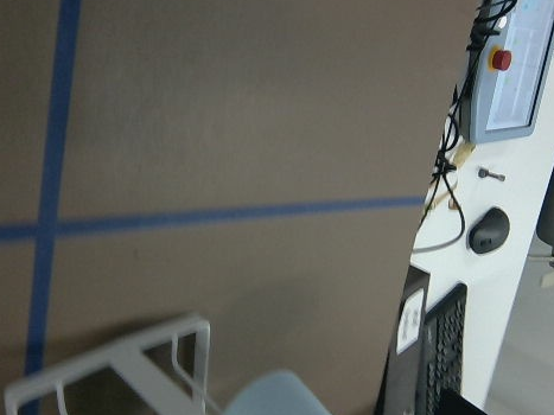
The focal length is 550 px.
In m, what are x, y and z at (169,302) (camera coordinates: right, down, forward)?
(-0.073, 0.065, 0.385)

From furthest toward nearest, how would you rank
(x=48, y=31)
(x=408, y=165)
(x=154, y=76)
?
(x=408, y=165) → (x=154, y=76) → (x=48, y=31)

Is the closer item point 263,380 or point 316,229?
point 263,380

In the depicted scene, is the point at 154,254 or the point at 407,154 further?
the point at 407,154

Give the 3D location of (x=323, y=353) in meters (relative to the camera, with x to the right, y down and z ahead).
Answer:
(0.046, 0.143, 0.542)

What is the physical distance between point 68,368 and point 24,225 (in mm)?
98

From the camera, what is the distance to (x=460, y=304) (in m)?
0.964

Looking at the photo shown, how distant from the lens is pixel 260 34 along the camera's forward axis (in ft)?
1.182

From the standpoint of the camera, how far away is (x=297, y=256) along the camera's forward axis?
1.528ft

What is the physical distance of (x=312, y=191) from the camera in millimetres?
451

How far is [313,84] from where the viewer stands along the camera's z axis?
16.14 inches

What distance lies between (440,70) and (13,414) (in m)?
0.442

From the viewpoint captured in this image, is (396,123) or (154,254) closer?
(154,254)

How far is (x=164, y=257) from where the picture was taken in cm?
36.9

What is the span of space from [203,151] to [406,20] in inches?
8.83

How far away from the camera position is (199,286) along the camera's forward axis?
400mm

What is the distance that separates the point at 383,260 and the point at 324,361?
11.7 cm

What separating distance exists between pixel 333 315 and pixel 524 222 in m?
0.738

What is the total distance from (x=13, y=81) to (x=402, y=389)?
67.7 centimetres

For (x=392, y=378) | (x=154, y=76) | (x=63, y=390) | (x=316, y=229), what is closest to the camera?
(x=154, y=76)

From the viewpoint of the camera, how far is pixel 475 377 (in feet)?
3.878

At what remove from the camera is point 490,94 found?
0.765m

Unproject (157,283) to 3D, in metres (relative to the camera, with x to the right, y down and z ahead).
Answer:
(-0.079, 0.050, 0.373)
